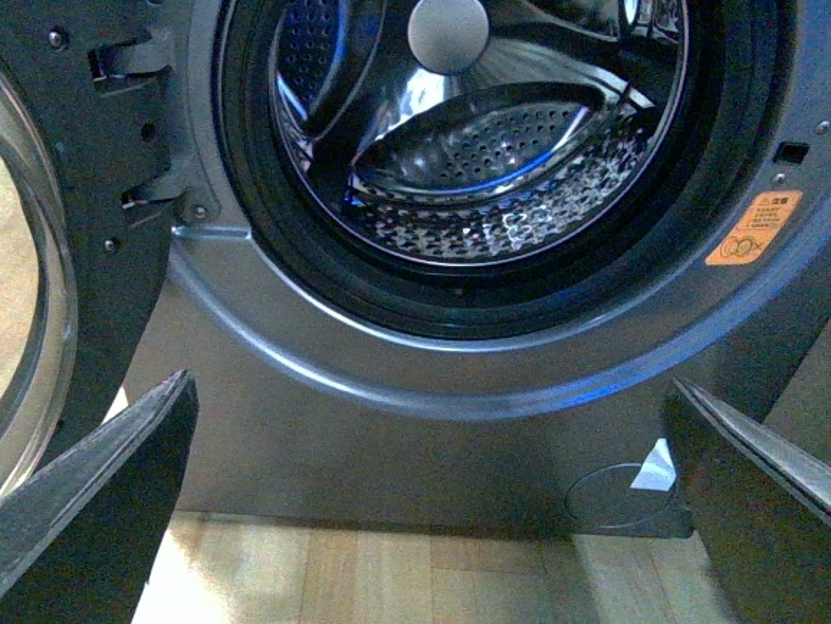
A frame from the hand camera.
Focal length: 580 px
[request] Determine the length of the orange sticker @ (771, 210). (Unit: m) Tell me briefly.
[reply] Based on the photo, the length of the orange sticker @ (771, 210) is estimated at 0.066 meters.
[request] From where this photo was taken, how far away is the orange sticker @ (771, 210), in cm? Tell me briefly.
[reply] The distance between the lens and the orange sticker @ (771, 210) is 41.7 centimeters.
